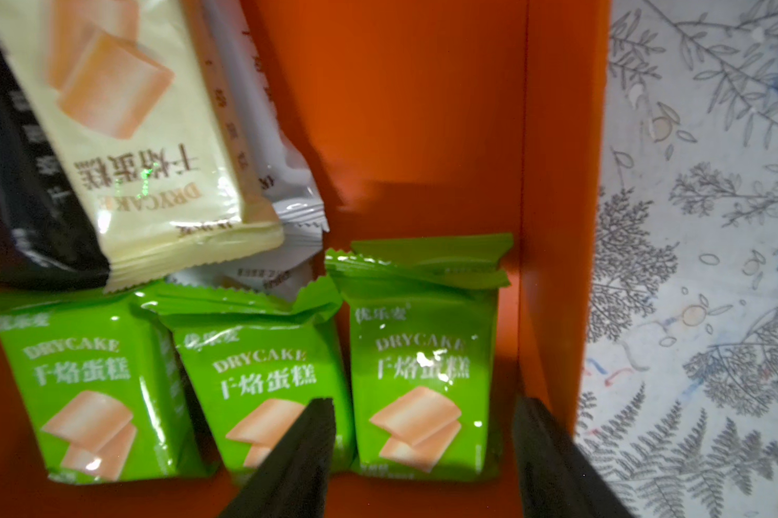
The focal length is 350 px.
Input: If the end effector should aim straight at the white packet at (x=273, y=272), what in-plane move is needed, in m? Tell me briefly.
Output: It needs 0.049 metres to the left and 0.023 metres up.
Input: What is the remaining forward travel for the fingers to reach the black packet at (x=8, y=224), in m? Tell me briefly.
Output: Around 0.020 metres to go.
Input: how far to the green cookie packet at (x=420, y=287) from gripper tips in each direction
Give it in m. Tell me briefly.
Output: Move the gripper 0.002 metres to the left, 0.023 metres up and 0.022 metres forward.
Input: How far do I need to slide sideways to line up with the black packet at (x=8, y=224), in m? Tell me briefly.
Output: About 0.113 metres to the left, I think.
Input: Robot self-check: advance 0.052 metres in gripper direction; still short of the white packet at (x=273, y=272)? Write 1 for yes and 0 for no.
Output: 0
